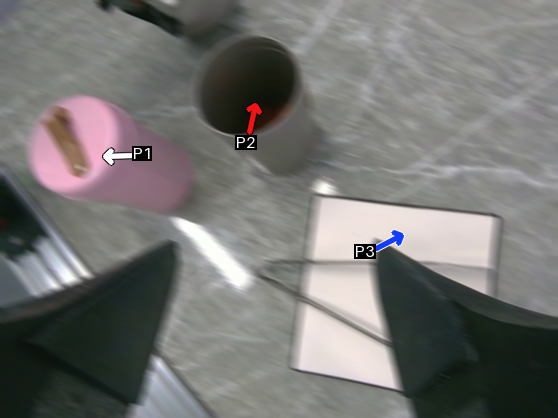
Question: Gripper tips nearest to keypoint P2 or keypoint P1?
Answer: Checking keypoint P2 against keypoint P1, the one nearer my gripper is keypoint P1.

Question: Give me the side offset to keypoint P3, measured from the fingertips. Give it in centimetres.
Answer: The arm's lateral step to align the jaws with keypoint P3 is 14.4 cm right.

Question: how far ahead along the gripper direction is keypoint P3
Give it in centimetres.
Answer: Along where the gripper points, the separation between its tips and keypoint P3 is 15.8 cm.

